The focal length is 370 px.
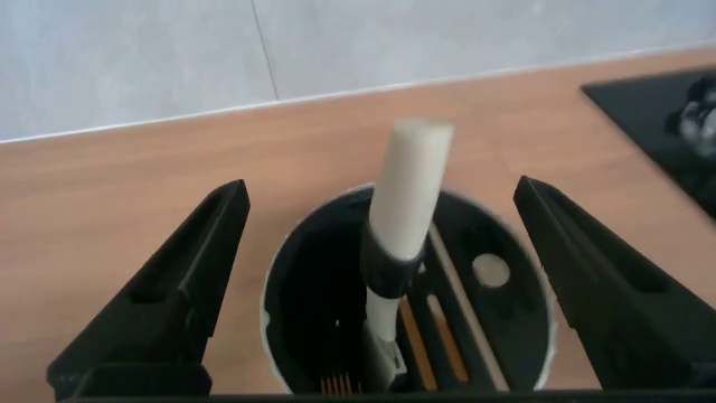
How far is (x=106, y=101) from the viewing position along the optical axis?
1.945 ft

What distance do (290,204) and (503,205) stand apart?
0.908ft

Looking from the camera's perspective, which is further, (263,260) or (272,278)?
(263,260)

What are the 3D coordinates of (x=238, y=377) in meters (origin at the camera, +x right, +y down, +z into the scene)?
(-0.110, 0.160, 0.337)

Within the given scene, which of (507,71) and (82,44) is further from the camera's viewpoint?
(507,71)

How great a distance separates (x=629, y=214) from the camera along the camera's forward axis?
46.3cm

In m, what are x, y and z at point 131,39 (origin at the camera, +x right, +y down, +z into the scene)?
(-0.331, -0.247, 0.526)

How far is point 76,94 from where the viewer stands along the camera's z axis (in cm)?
57.5

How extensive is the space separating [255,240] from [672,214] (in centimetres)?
53.4

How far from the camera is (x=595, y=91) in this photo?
638mm

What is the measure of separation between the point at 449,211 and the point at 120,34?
56.0cm

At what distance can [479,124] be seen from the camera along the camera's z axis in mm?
584

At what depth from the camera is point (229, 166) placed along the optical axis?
1.718ft

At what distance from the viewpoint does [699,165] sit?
0.511m

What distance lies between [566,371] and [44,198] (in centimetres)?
66.5

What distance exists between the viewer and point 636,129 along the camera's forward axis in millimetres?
564

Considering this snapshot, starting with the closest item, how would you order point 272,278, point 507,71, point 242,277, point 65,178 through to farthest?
point 272,278 → point 242,277 → point 65,178 → point 507,71

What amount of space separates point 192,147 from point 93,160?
147mm

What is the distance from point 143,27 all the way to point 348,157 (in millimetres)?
350

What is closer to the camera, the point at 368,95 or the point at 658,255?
the point at 658,255

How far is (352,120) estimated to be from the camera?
1.922 ft

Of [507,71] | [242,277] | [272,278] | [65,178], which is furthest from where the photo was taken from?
[507,71]

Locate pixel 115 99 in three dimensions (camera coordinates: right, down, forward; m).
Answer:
(-0.398, -0.179, 0.592)
